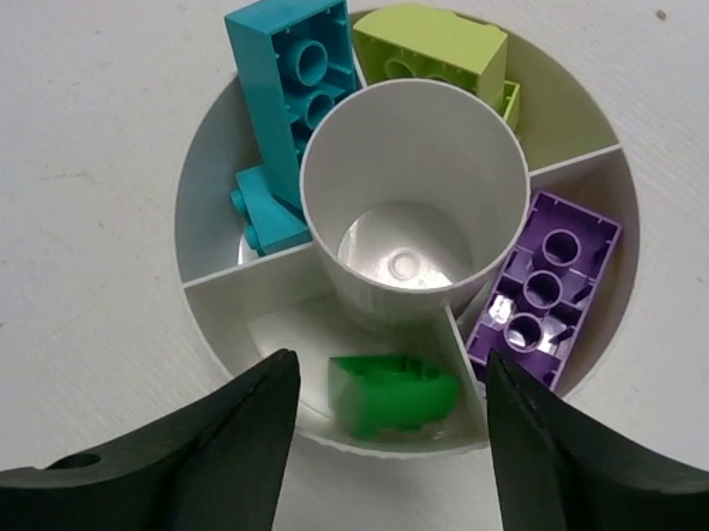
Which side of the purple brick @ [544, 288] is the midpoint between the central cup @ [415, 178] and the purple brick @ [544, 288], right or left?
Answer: left
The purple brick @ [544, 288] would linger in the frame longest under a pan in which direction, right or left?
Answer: right
